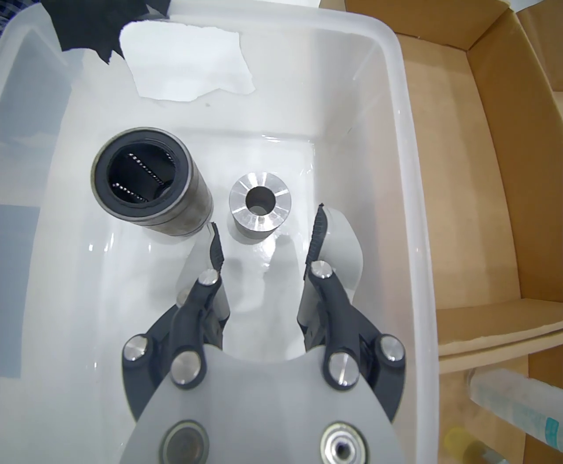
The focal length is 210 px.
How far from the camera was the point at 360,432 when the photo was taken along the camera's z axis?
0.05 m

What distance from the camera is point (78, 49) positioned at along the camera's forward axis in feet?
0.35

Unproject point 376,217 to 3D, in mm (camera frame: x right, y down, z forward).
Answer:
(53, -4, 110)

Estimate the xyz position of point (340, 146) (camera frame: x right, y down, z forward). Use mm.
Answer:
(47, -57, 152)

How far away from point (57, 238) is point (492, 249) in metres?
0.40

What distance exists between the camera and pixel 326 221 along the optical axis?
0.349ft

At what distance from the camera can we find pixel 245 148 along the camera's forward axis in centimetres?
18.8

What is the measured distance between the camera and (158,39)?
10.6 centimetres

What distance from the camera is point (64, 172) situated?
16.5cm

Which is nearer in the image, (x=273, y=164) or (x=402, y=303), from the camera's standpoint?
(x=402, y=303)

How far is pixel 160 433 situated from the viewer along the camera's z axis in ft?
0.15

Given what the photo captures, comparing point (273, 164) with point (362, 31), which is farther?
point (273, 164)

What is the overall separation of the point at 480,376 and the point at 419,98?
0.28 meters

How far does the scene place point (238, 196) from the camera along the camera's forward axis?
129 millimetres

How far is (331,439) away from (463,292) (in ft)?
0.71

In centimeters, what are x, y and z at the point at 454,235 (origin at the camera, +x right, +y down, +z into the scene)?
(17.3, 1.0, 19.5)

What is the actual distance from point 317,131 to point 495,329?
195mm

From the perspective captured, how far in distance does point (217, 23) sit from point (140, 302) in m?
0.19

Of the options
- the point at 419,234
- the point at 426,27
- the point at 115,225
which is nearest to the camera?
the point at 419,234

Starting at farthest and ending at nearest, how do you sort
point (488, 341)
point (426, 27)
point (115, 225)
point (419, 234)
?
point (426, 27)
point (115, 225)
point (488, 341)
point (419, 234)

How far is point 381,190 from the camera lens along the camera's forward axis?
10.5cm

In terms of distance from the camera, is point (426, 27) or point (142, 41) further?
point (426, 27)

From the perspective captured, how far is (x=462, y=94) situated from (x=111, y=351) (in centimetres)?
43.1
